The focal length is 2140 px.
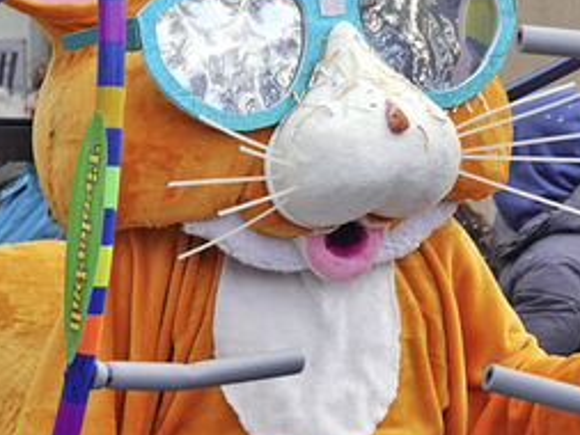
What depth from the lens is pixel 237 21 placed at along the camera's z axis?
2.87 m

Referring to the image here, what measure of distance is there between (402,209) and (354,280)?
18cm

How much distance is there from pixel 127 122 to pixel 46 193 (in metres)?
0.24

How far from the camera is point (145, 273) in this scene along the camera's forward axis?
298 centimetres

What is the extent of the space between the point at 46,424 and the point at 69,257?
0.49 metres

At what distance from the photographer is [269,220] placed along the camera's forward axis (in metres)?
2.90

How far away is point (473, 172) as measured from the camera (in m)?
3.07

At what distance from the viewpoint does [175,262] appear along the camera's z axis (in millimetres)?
2989

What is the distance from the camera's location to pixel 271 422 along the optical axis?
2926mm

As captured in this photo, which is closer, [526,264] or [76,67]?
[76,67]

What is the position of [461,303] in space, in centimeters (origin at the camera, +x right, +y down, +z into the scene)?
(26, 13, 320)

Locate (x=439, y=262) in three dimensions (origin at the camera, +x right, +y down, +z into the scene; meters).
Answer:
(0.22, 0.07, 3.15)

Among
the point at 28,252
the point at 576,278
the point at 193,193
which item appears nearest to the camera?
the point at 193,193

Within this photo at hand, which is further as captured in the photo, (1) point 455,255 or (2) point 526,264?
(2) point 526,264

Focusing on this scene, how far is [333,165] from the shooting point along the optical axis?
2764mm

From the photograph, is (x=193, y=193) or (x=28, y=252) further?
(x=28, y=252)

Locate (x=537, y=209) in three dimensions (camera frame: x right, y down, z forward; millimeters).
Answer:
(626, -20, 5430)

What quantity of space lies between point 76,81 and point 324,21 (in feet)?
1.17

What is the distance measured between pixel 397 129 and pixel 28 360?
837 millimetres

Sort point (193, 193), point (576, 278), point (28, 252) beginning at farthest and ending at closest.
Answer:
point (576, 278), point (28, 252), point (193, 193)

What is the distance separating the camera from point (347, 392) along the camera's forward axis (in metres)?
2.97

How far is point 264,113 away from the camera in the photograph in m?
2.86

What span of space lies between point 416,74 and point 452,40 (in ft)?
0.25
